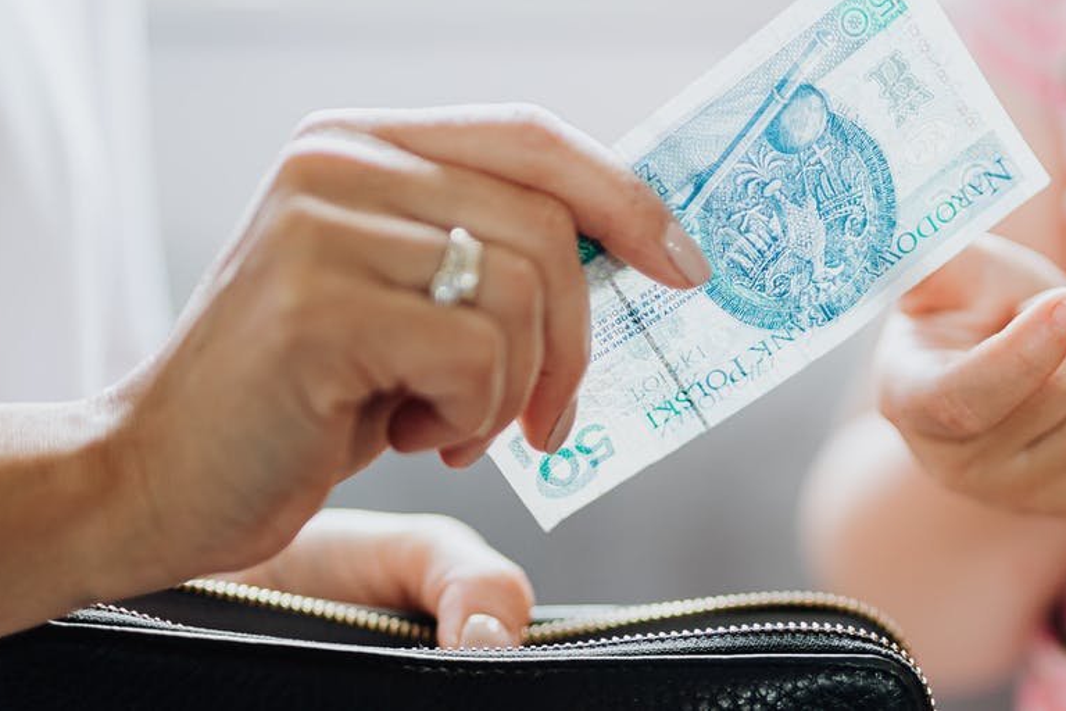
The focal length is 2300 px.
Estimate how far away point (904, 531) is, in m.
0.64
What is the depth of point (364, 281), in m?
0.40
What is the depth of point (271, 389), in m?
0.40
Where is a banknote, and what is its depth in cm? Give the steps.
Position in the image: (784, 215)
Edges: (535, 517), (950, 25)
Size in the image = √((950 − 535)² + (517 − 25)²) = 644 px
Actual size ≈ 13.8 cm
Depth = focal length × actual size ÷ size in the image = 2300 × 13.8 ÷ 644 = 49.3 cm
